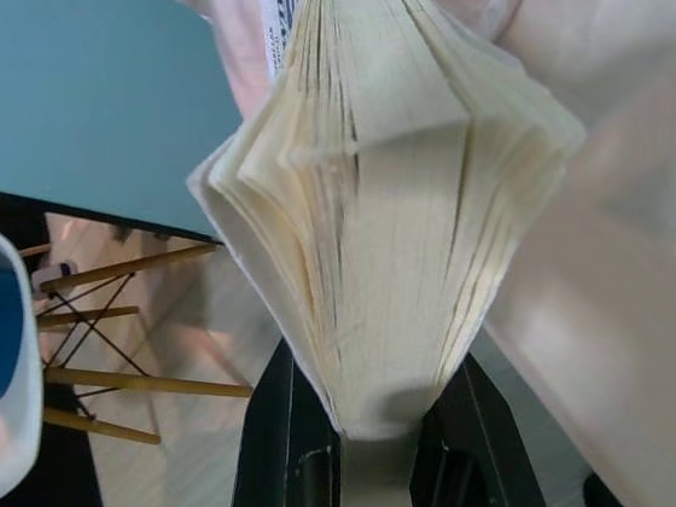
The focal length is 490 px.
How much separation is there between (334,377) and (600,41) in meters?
0.19

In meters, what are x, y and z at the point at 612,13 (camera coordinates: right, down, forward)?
(0.108, -0.095, 0.192)

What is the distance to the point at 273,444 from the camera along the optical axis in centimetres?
6.6

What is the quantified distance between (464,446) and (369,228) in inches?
1.27

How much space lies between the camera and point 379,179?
59 millimetres

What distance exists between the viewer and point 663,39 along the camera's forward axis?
179mm

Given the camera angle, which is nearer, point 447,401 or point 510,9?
point 447,401

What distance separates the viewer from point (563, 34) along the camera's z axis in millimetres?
204

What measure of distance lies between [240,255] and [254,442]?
0.03m

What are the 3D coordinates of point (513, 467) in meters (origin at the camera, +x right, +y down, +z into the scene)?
(0.023, 0.028, 0.066)

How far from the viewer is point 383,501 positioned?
84 mm

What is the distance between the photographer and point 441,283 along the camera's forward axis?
0.206ft

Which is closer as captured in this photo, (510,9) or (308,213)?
(308,213)

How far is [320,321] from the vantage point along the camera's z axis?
64mm

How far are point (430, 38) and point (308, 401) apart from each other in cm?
5.4

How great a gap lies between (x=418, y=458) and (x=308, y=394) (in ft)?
0.06

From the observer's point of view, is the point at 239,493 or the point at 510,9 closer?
the point at 239,493

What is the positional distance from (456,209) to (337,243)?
15mm

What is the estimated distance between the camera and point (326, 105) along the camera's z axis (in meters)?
0.06

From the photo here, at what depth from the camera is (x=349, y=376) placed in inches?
2.63

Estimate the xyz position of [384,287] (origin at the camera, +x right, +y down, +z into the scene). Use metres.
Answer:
(0.006, 0.004, 0.062)
